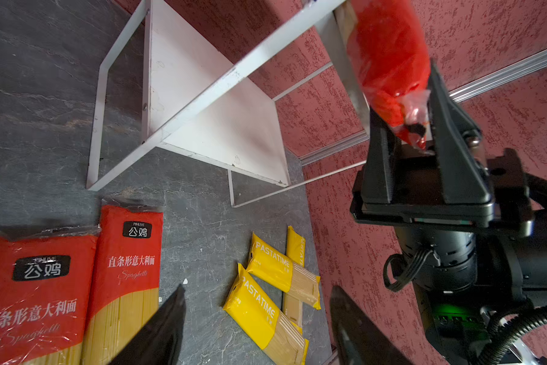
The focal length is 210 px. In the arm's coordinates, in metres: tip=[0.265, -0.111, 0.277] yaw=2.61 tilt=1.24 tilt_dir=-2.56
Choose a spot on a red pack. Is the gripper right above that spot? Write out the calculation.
Red pack: at (32, 286)
Spot straight below the gripper: (78, 310)
Gap right in the image ~ -0.044 m
Gap up in the image ~ 0.018 m
Image right, in the arm's axes = (cos(yaw), sin(yaw)) = (cos(2.61), sin(2.61)) = (-0.862, 0.507)
Image up, in the arm's axes = (-sin(yaw), cos(yaw)) = (-0.507, -0.862)
Move = gap right * image right + gap up * image up = -0.044 * (-0.862, 0.507) + 0.018 * (-0.507, -0.862) = (0.029, -0.038) m
Target = tip + move = (0.265, -0.111) + (0.029, -0.038) = (0.294, -0.149) m
Distance to move = sqrt(0.029**2 + (-0.038)**2) = 0.048 m
Lined up (within 0.02 m)? 0.048 >= 0.02, so no
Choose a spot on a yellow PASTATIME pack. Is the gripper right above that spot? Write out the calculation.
Yellow PASTATIME pack: at (269, 264)
Spot straight below the gripper: (78, 310)
Gap right in the image ~ 0.355 m
Gap up in the image ~ 0.095 m
Image right, in the arm's axes = (cos(yaw), sin(yaw)) = (cos(2.61), sin(2.61)) = (-0.862, 0.507)
Image up, in the arm's axes = (-sin(yaw), cos(yaw)) = (-0.507, -0.862)
Move = gap right * image right + gap up * image up = 0.355 * (-0.862, 0.507) + 0.095 * (-0.507, -0.862) = (-0.354, 0.098) m
Target = tip + move = (0.265, -0.111) + (-0.354, 0.098) = (-0.089, -0.013) m
Distance to move = sqrt((-0.354)**2 + 0.098**2) = 0.367 m
Lined up (within 0.02 m)? 0.367 >= 0.02, so no
